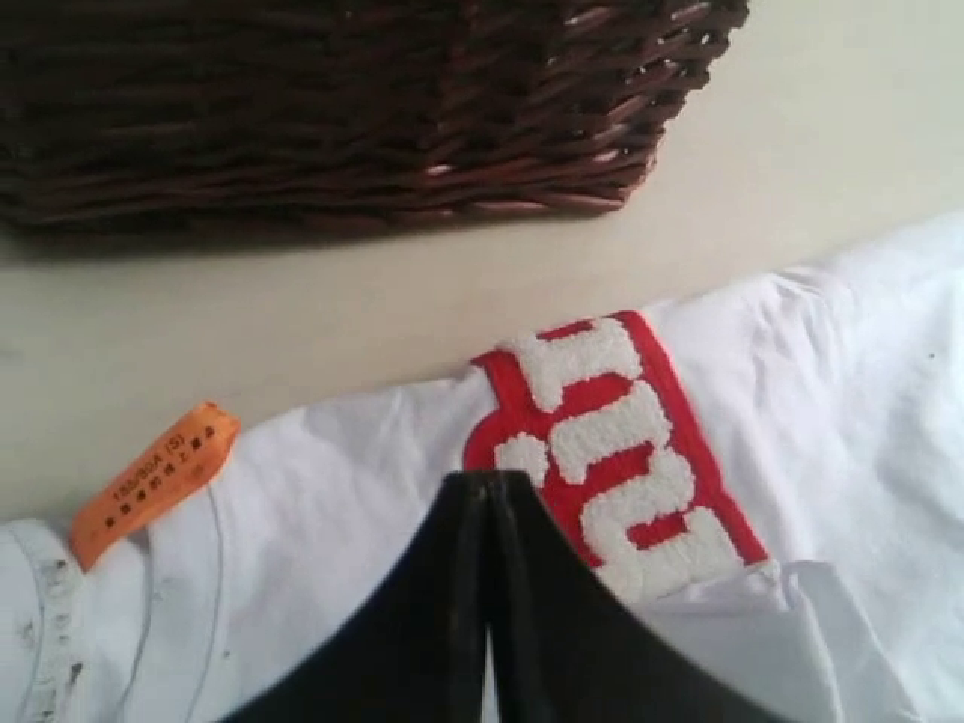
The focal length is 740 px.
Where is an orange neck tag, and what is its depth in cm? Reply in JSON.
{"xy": [154, 478], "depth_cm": 20.9}
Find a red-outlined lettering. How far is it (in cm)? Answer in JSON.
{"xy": [619, 454], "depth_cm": 25.6}
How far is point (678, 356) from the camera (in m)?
0.28
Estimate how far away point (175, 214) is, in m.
0.27
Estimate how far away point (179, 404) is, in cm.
25.3
